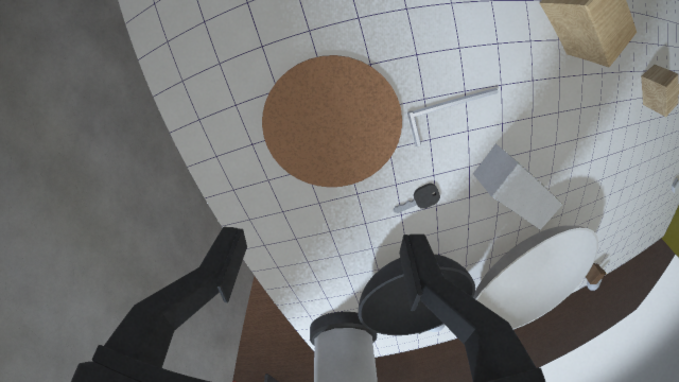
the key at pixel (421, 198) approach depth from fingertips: 11.2 centimeters.
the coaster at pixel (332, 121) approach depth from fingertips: 10.8 centimeters.
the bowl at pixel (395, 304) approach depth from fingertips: 10.3 centimeters.
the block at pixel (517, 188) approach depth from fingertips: 8.1 centimeters.
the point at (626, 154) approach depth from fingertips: 12.6 centimeters.
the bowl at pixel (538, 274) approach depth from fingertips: 11.9 centimeters.
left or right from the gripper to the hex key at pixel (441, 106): Right.
